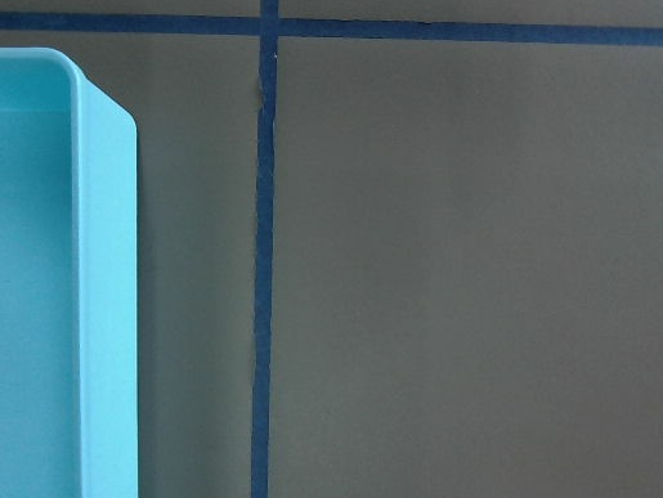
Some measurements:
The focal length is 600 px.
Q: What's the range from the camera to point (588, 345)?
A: around 361 mm
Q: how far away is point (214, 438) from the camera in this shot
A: around 361 mm
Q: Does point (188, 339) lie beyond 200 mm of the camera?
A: yep
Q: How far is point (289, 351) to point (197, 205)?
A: around 103 mm
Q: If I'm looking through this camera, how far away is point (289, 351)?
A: around 359 mm
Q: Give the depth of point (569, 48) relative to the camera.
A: around 348 mm
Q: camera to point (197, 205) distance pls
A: around 351 mm
